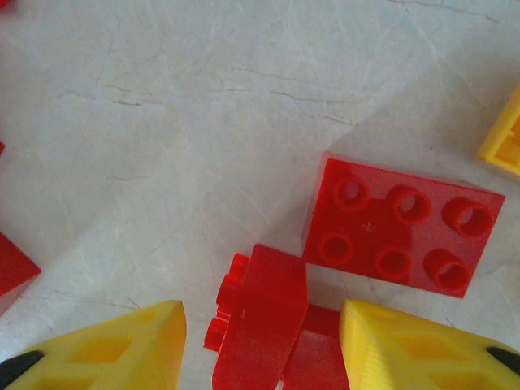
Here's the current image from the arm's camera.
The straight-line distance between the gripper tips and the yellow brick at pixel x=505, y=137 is 0.079 m.
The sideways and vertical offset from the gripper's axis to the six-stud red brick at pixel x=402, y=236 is 0.039 m to the right and 0.024 m up.
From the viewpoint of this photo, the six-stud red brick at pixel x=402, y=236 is 0.088 m away.
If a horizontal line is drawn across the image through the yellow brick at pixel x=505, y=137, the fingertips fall below it.
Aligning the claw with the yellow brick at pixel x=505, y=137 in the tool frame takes 0.059 m to the right and 0.051 m up.
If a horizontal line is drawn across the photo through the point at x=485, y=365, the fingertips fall above it.
